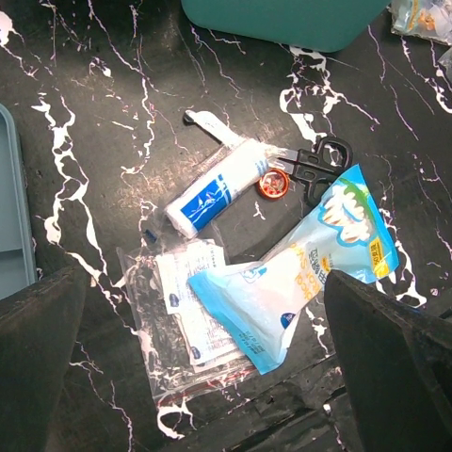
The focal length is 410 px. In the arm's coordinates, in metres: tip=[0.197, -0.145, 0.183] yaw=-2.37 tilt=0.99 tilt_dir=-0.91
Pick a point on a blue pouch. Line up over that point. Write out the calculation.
Blue pouch: at (253, 296)
Where the gripper would land: (172, 274)
Offset right in the image: about 0.055 m
Offset up in the image: about -0.016 m
Image right, in the arm's axes = (cos(yaw), sin(yaw)) = (cos(-2.37), sin(-2.37)) = (-0.717, -0.697)
Image up, in the arm's axes = (-sin(yaw), cos(yaw)) = (0.697, -0.717)
Move = offset right * image right + offset up * image up = 0.055 * (-0.717, -0.697) + (-0.016) * (0.697, -0.717) = (-0.051, -0.027) m
New position = tip + move = (0.197, -0.145) + (-0.051, -0.027) = (0.146, -0.172) m
Distance to move = sqrt((-0.051)^2 + (-0.027)^2) = 0.058 m
Lined up to begin with (within 0.02 m)? 0.058 >= 0.02, so no
